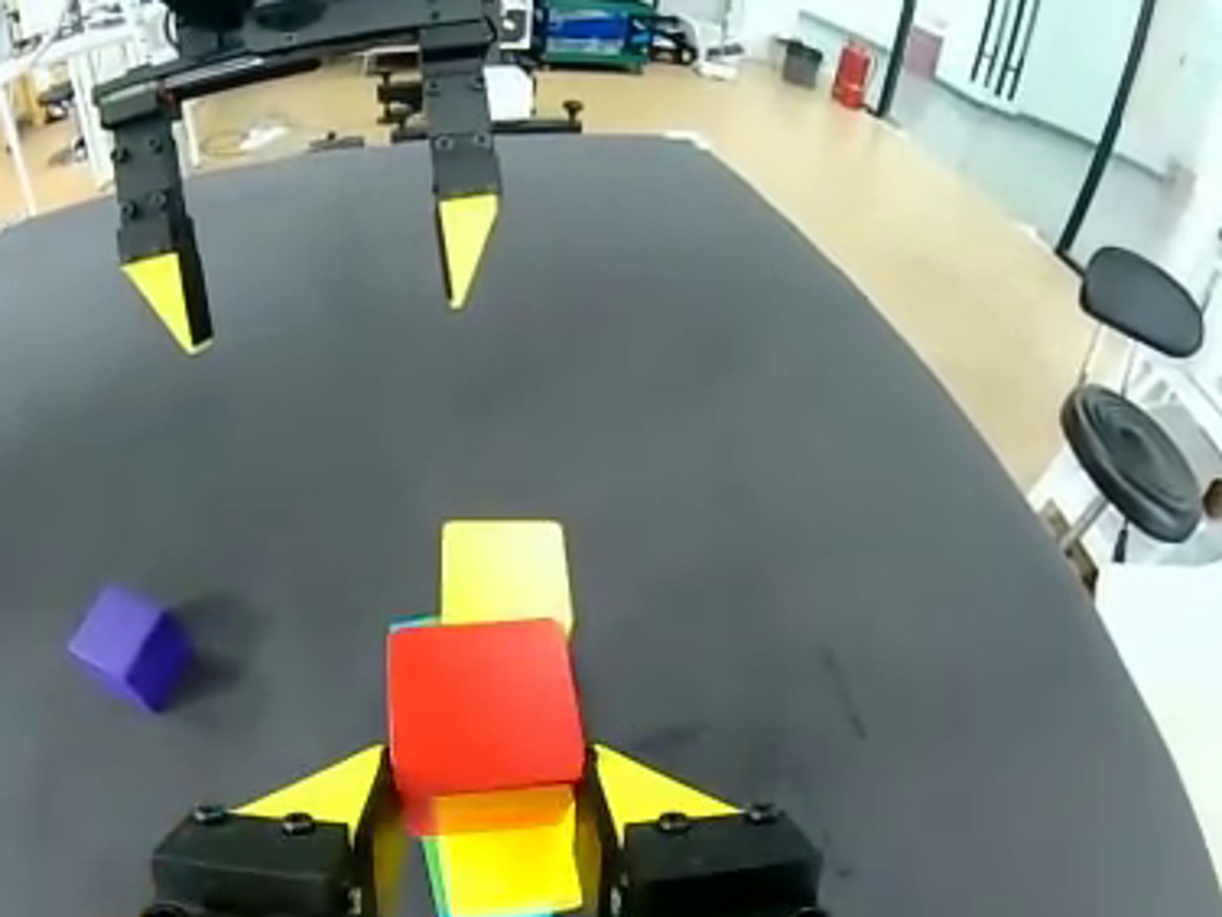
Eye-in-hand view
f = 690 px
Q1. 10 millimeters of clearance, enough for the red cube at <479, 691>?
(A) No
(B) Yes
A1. (A) No

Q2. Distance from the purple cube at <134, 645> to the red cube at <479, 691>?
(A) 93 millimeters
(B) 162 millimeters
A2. (B) 162 millimeters

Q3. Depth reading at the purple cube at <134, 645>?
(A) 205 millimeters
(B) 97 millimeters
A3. (A) 205 millimeters

